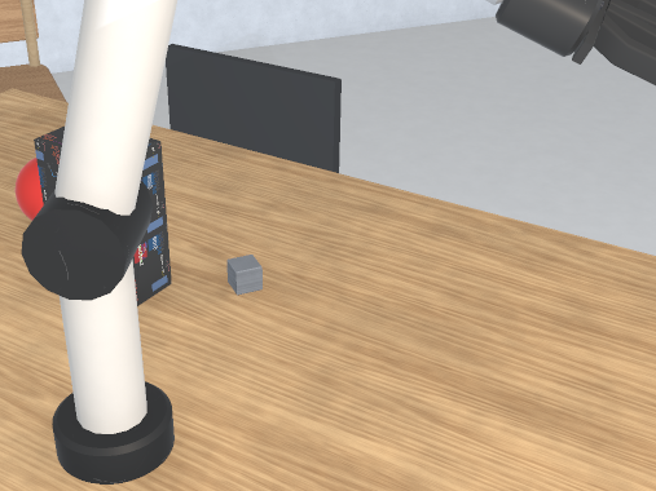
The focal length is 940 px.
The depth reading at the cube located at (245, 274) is 90 cm.
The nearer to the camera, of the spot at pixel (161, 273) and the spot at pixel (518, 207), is the spot at pixel (161, 273).
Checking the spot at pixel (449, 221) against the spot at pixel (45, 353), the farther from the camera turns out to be the spot at pixel (449, 221).
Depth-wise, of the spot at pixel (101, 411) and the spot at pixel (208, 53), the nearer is the spot at pixel (101, 411).
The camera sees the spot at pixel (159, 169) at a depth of 85 cm.
